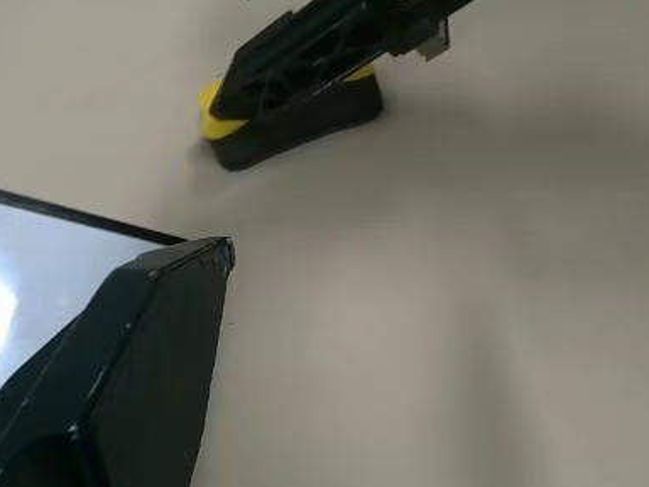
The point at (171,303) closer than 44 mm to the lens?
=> No.
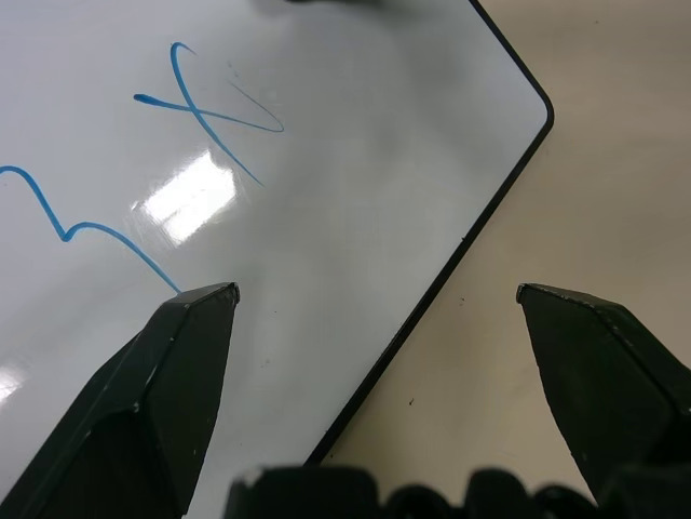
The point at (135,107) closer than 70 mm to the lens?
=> No.
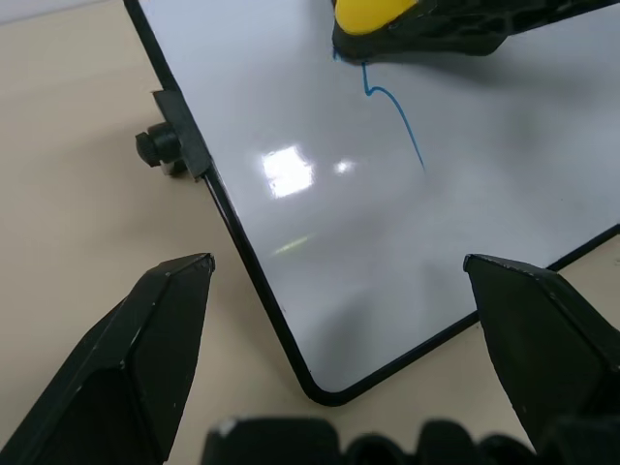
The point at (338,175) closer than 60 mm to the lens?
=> No.
